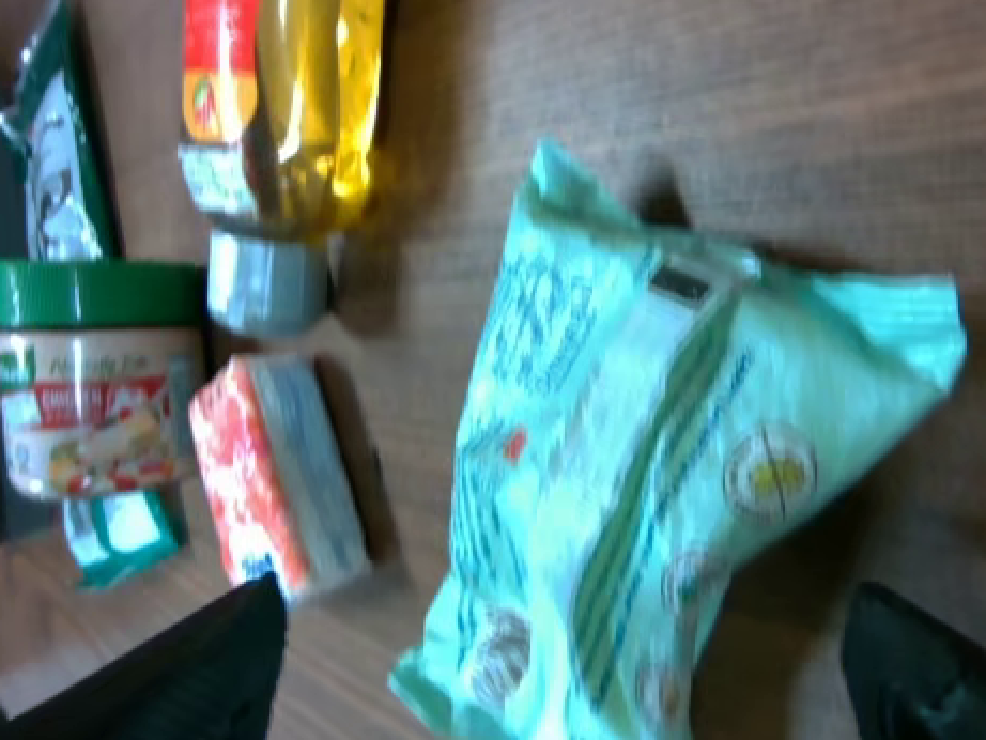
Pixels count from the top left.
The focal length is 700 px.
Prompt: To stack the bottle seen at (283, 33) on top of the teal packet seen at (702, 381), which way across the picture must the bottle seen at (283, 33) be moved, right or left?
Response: right

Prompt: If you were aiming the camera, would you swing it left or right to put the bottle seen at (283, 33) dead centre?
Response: left

